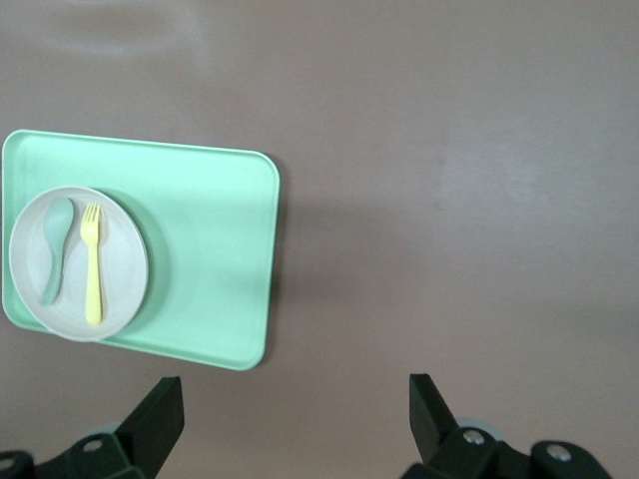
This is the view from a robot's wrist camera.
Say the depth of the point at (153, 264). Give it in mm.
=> 489 mm
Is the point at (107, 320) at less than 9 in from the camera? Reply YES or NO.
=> NO
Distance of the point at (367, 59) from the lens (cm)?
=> 41.7 cm
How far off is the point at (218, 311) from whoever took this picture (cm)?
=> 47.9 cm
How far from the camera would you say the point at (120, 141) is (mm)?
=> 472 mm
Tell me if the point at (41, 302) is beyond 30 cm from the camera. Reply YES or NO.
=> YES
